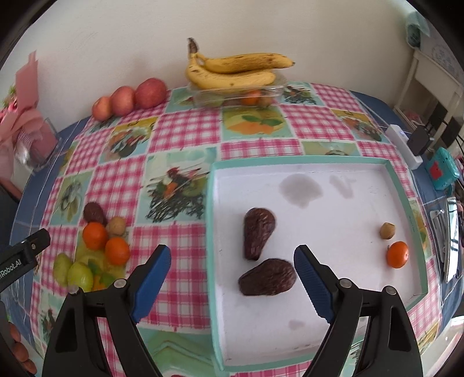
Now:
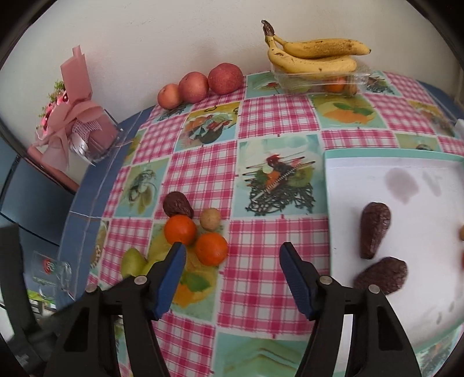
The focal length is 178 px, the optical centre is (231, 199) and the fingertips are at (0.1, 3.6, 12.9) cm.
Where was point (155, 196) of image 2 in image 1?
[80, 206]
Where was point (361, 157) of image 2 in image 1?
[253, 166]
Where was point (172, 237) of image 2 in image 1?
[88, 242]
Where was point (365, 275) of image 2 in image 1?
[247, 276]
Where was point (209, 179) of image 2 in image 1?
[121, 190]
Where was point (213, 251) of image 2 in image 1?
[117, 253]
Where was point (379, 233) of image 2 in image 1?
[259, 236]
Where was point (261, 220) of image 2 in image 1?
[157, 226]
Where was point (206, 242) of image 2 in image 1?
[111, 245]
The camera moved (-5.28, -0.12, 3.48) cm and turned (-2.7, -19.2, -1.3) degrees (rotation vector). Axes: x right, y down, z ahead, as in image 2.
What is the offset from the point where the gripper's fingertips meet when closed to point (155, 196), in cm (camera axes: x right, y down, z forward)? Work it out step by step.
Same point in image 1: (80, 206)
Lens distortion: too large to triangulate
Estimated depth ≈ 27.3 cm
Right of the camera ≈ -12.3 cm
Down from the camera ≈ -0.4 cm
Offset = (right, down, depth) - fingertips = (-12.3, -0.4, 27.3) - (0.1, 3.6, 12.9) = (-12.4, -4.0, 14.4) cm
Between the fingers? no
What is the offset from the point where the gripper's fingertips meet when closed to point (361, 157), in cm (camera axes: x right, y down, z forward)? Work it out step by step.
Same point in image 1: (253, 166)
Lens distortion: too large to triangulate
Estimated depth ≈ 16.5 cm
Right of the camera ≈ 15.3 cm
Down from the camera ≈ -4.9 cm
Offset = (right, down, depth) - fingertips = (15.3, -4.9, 16.5) - (0.1, 3.6, 12.9) = (15.2, -8.5, 3.6) cm
Between the fingers? no
